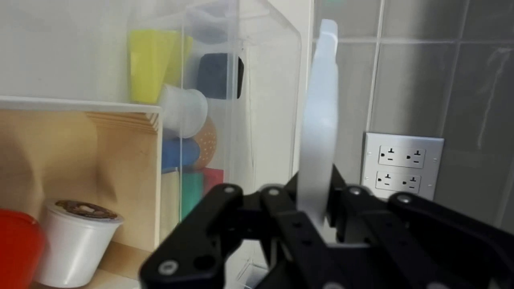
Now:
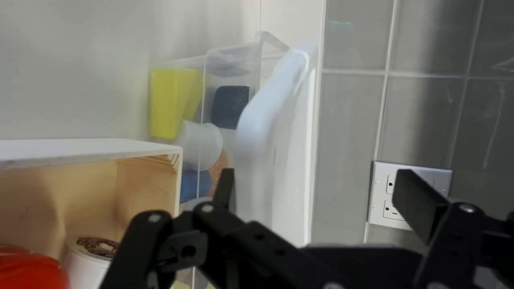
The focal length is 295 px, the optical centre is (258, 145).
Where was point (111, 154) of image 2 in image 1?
[80, 106]
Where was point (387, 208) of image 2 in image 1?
[379, 179]
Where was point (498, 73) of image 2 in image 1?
[491, 37]
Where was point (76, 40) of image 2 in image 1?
out of view
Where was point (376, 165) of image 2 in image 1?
[368, 136]
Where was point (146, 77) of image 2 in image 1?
[125, 40]
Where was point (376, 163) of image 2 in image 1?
[369, 134]
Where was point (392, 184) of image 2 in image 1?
[384, 154]
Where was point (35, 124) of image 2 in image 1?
[3, 80]
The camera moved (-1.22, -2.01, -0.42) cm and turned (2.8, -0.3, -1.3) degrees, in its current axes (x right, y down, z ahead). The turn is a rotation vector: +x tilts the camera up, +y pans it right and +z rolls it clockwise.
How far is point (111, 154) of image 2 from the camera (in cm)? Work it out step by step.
Match in image 1: (80, 106)
Lens distortion: small
Corrected for the turn = (80, 106) rotated by (-2.8, 0.3, 1.3) degrees = (84, 117)
Parallax in y = 117 − 154 = -37 px
Pixels from centre = 117 − 145 = -28 px
Depth = (focal length × move down − pixels from centre × move ahead) / parallax = (295 × (-2.01) − (-28) × (-0.42)) / (-37) = (-592.95 − 11.76) / (-37) = -604.71 / (-37) = 16.3 cm
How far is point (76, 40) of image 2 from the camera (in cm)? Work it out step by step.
Match in image 1: out of view, so can't triangulate
Estimated depth ≈ 19.8 cm
